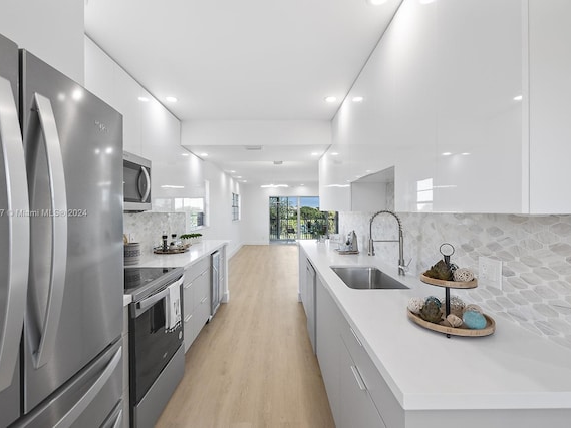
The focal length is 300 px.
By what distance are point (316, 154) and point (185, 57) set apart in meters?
2.73

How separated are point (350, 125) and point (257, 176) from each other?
21.6 ft

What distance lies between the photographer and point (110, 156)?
122 centimetres

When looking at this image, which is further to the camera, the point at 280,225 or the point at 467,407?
the point at 280,225

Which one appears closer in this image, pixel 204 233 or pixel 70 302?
pixel 70 302

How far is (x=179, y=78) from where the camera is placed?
259 cm

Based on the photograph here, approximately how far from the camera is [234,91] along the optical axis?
9.40 feet

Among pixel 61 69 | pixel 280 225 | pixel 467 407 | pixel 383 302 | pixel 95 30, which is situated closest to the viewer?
pixel 467 407

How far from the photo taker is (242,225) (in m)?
11.4

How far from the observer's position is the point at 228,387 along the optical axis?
2306 millimetres

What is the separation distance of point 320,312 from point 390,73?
175cm

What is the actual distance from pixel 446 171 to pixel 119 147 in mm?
1383

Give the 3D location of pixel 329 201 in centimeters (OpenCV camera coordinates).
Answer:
(61, -17, 411)

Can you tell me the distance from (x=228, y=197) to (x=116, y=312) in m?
7.56

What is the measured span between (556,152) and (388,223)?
1935 millimetres

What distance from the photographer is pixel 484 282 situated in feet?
4.52

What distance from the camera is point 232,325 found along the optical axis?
139 inches

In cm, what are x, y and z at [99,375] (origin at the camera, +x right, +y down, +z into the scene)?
(-73, 63, 114)

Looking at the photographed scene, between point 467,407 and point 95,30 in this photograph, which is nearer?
point 467,407

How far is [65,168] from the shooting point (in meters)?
0.93

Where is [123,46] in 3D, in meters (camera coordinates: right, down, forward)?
(-1.14, -1.18, 2.07)

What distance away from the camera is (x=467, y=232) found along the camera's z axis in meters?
1.52

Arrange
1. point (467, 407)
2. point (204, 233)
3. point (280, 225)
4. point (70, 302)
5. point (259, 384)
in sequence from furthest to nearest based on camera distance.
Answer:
point (280, 225) → point (204, 233) → point (259, 384) → point (70, 302) → point (467, 407)
